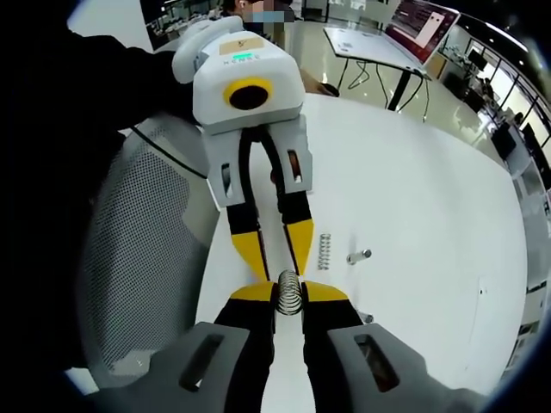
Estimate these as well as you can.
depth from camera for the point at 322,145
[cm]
34.2 cm or so.
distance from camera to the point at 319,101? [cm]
Estimated at 41.0 cm.
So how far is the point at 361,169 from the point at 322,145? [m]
I'd say 0.089 m.
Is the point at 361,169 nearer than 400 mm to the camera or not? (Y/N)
Y
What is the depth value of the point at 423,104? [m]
1.724 m from the camera.
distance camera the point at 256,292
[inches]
Somewhere near 3.5 in.
